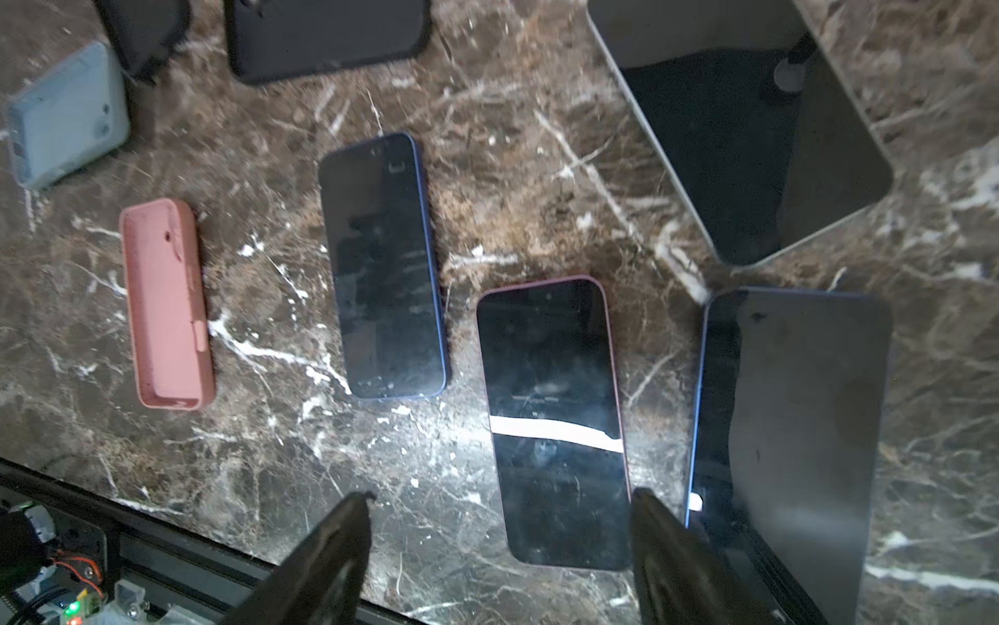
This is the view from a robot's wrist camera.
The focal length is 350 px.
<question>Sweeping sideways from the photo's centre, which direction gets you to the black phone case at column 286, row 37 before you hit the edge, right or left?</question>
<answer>left</answer>
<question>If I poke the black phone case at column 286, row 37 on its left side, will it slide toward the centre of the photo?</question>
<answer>yes</answer>
